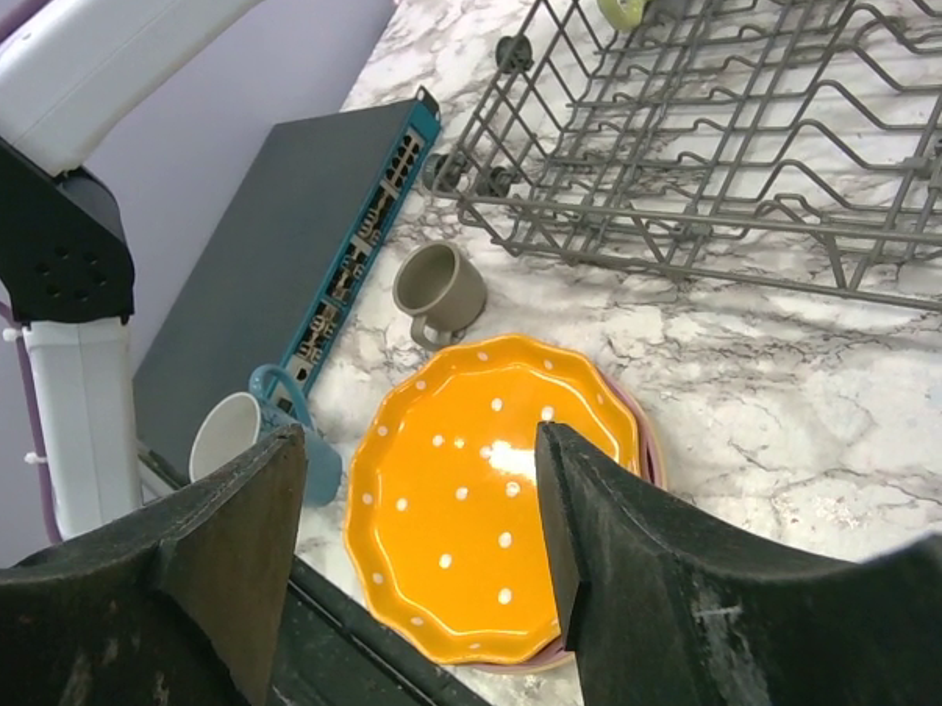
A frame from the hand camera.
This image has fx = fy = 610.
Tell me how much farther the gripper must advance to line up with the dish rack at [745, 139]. 30.5 cm
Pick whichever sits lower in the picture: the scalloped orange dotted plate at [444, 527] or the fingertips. The scalloped orange dotted plate at [444, 527]
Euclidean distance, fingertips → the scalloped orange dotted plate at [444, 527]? 24.5 cm
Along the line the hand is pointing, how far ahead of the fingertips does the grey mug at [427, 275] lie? 30.9 cm
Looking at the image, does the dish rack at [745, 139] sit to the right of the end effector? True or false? True
